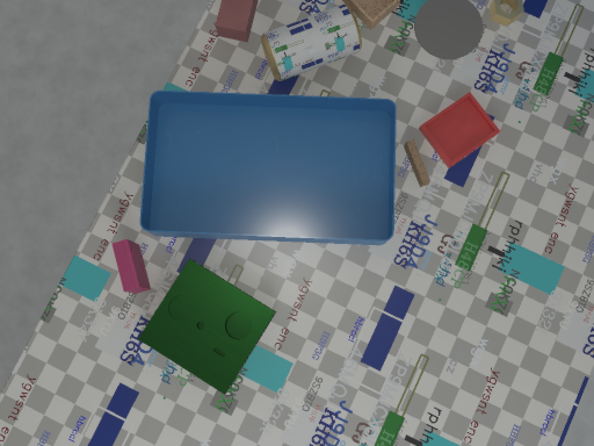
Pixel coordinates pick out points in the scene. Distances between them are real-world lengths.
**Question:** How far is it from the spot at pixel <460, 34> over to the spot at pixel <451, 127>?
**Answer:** 13 centimetres.

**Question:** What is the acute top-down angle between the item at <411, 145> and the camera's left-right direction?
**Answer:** 70°.

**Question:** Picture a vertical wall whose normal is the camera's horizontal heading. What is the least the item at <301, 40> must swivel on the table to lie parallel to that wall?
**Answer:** 21°.

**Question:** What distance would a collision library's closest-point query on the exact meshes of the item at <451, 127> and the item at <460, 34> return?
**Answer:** 5 centimetres.

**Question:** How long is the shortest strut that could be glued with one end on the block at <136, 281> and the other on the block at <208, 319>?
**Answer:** 3 centimetres.

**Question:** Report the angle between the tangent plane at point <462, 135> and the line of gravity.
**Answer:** 90°.

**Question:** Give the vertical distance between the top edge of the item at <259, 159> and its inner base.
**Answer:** 4 centimetres.

